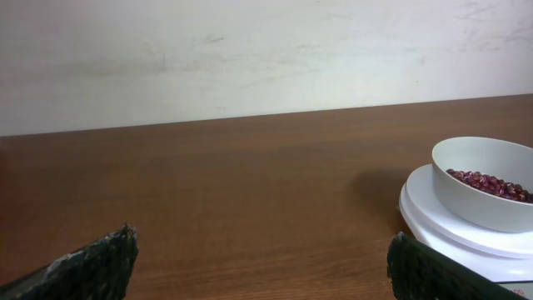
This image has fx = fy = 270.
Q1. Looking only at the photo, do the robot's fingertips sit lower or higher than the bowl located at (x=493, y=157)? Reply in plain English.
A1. The robot's fingertips are lower in the photo.

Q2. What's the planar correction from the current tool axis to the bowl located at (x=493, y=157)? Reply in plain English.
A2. Shift 10.5 inches to the right and 2.9 inches down.

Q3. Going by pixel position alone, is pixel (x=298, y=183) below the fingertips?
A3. No.

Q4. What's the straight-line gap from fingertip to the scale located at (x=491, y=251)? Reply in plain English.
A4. My estimate: 10.6 inches.

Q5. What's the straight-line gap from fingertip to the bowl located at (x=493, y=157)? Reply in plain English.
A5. My estimate: 13.7 inches.

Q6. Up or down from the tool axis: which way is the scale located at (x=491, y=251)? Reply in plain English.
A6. The gripper should go down.

